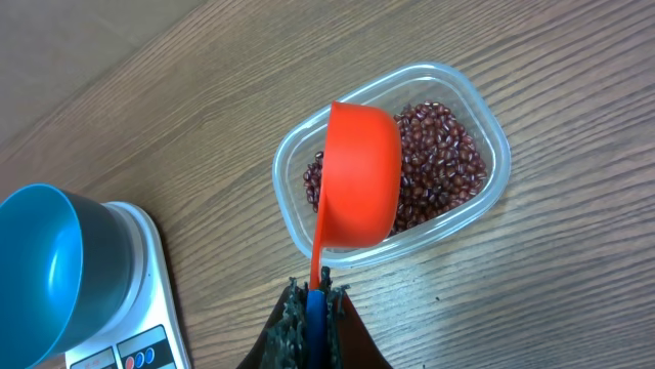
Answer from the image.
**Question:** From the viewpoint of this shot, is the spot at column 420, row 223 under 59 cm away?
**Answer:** yes

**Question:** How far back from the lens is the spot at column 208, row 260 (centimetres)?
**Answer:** 35.5 cm

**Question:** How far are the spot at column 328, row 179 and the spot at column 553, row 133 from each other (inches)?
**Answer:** 9.3 in

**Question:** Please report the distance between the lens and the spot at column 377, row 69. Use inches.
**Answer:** 12.9 in

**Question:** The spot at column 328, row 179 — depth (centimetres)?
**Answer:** 11.4 cm

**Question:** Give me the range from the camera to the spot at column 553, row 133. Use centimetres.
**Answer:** 26.1 cm

